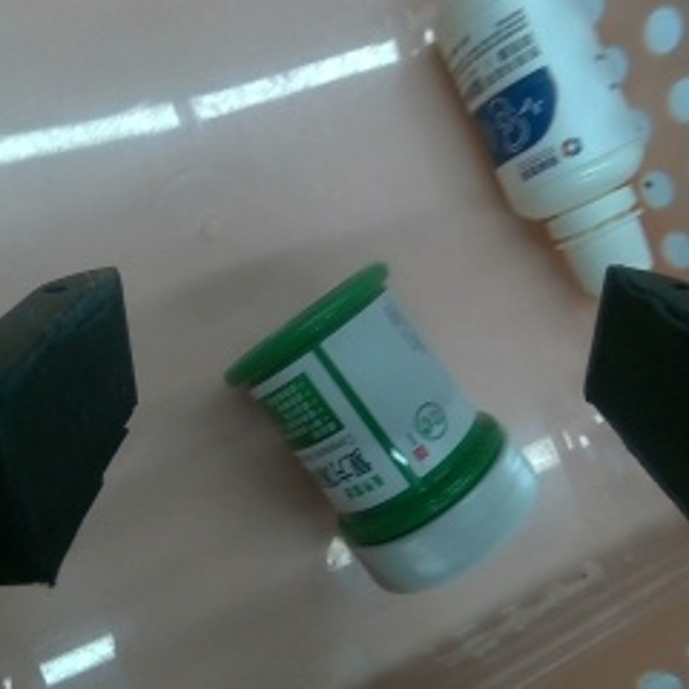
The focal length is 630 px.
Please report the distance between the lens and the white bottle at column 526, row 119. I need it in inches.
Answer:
Around 5.2 inches.
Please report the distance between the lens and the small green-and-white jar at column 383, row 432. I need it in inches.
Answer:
Around 4.3 inches.
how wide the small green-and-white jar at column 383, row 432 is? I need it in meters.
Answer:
Probably around 0.031 meters.
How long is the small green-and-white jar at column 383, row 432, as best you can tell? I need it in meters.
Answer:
Probably 0.055 meters.
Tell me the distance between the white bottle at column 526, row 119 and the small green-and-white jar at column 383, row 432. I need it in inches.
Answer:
Somewhere around 2.9 inches.
